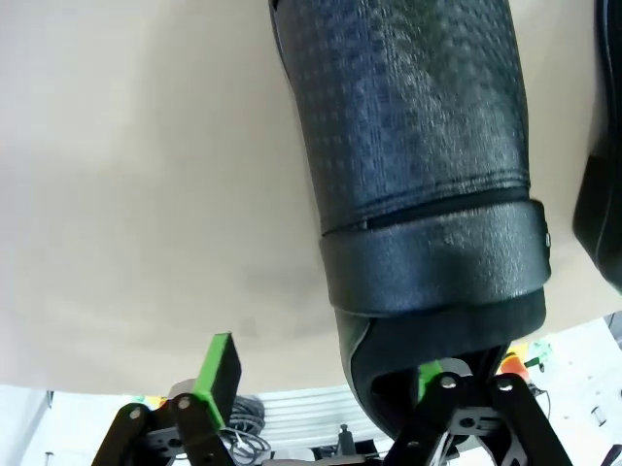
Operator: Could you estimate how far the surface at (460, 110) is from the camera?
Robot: 7.6 centimeters.
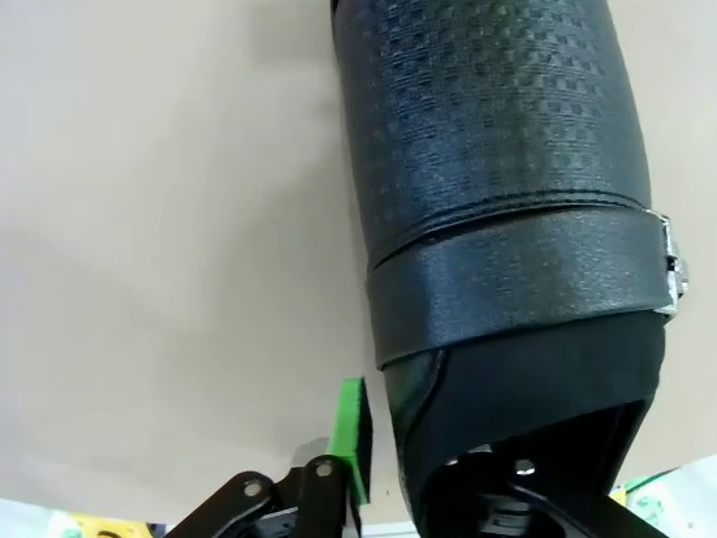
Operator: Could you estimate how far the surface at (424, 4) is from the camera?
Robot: 9.4 centimeters.
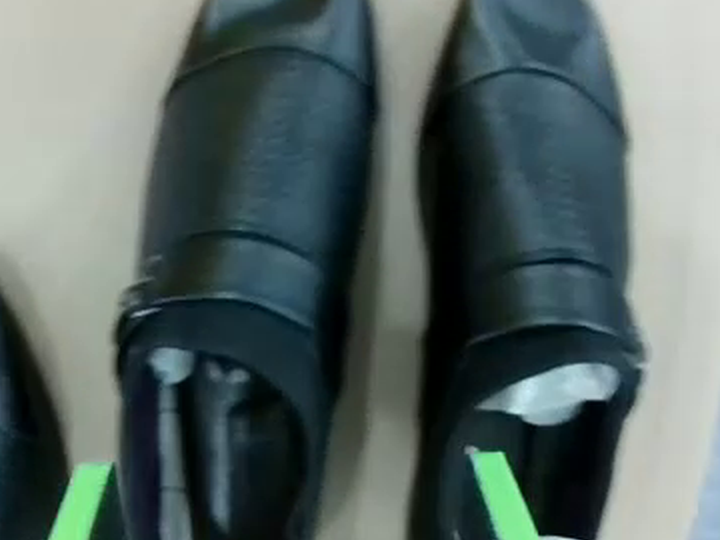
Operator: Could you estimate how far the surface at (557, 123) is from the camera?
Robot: 25.0 centimeters.
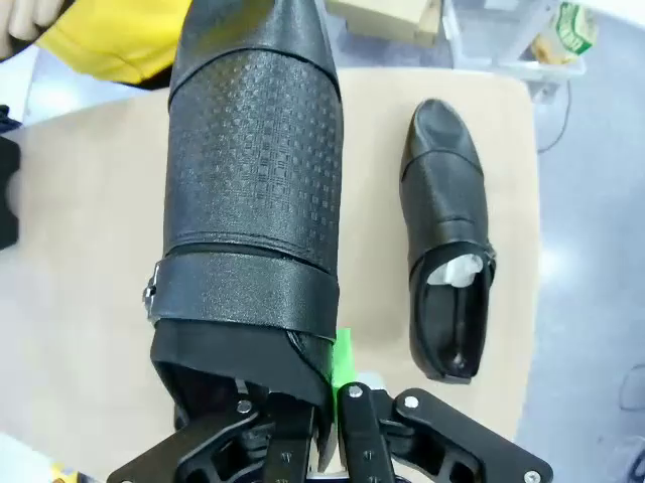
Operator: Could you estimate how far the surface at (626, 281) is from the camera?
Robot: 112.1 centimeters.
